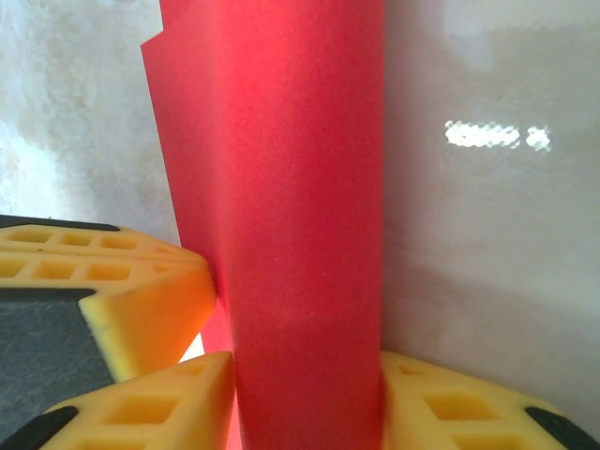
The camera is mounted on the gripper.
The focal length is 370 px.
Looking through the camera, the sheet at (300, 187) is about 63 mm away.
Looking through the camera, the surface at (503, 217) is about 66 mm away.
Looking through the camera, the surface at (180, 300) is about 94 mm away.
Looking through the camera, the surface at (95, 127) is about 146 mm away.
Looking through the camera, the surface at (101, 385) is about 80 mm away.
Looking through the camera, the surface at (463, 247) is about 72 mm away.
